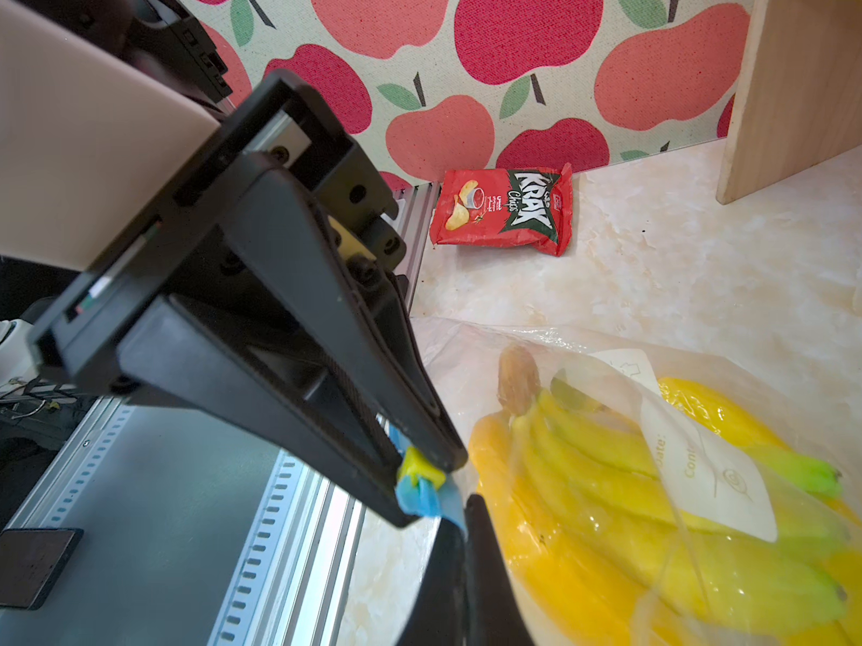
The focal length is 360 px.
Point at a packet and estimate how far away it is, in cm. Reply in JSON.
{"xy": [499, 207], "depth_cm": 50.3}
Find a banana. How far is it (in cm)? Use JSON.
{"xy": [776, 584], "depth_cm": 19.9}
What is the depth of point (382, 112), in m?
0.581
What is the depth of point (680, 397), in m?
0.286
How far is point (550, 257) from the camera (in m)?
0.466
